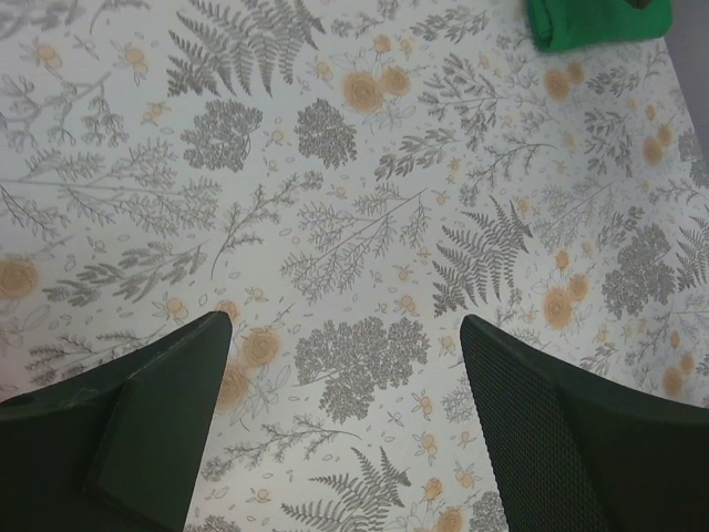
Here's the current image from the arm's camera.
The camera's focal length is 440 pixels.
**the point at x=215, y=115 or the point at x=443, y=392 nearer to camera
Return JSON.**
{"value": "point at x=215, y=115"}

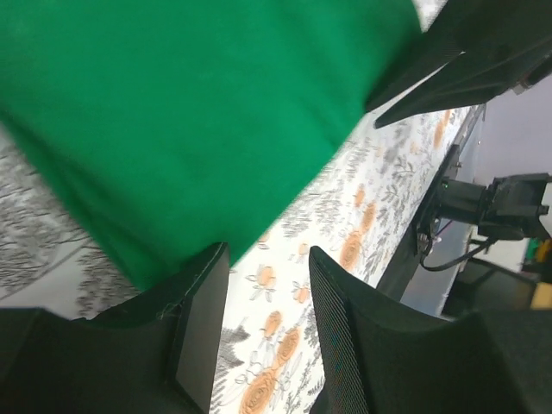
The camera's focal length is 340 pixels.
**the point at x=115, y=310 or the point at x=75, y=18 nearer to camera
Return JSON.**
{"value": "point at x=115, y=310"}

